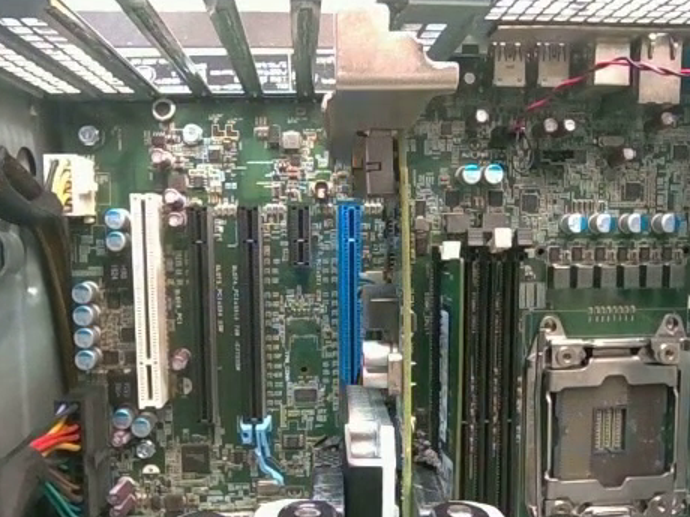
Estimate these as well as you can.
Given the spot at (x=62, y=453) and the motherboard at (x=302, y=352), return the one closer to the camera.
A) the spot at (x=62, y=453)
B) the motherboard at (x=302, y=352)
A)
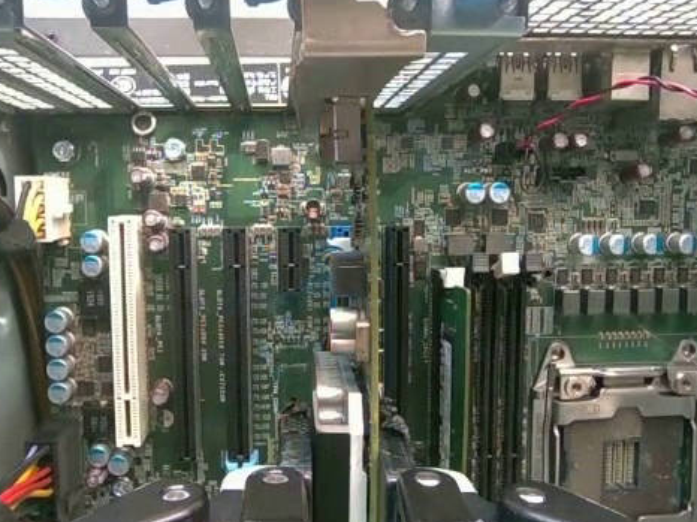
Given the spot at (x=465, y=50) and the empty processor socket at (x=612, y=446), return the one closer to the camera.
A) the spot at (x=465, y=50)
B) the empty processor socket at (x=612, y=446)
A)
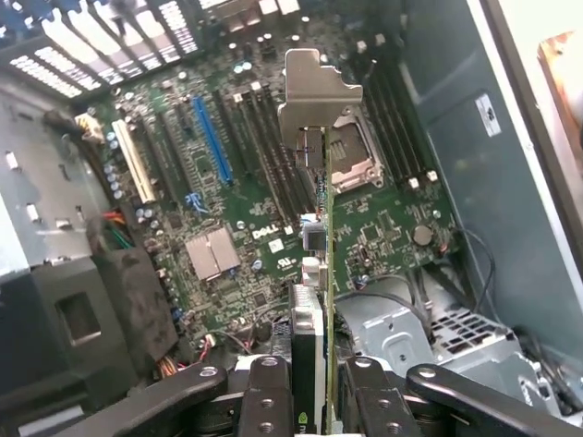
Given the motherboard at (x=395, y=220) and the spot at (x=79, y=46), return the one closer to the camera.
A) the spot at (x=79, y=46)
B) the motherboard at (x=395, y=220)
A)
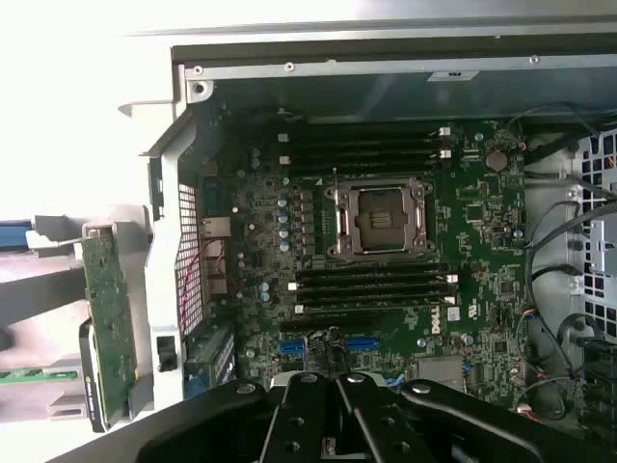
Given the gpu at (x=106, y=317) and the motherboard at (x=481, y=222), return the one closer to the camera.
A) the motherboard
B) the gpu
B)
